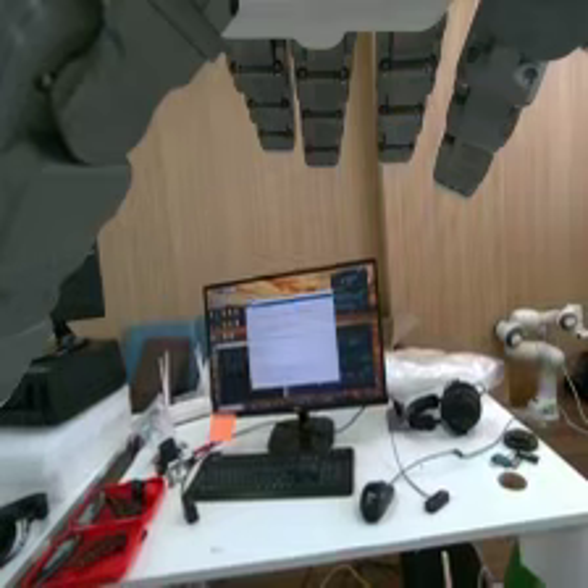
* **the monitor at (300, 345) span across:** 51.7 centimeters
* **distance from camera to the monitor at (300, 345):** 107.1 centimeters
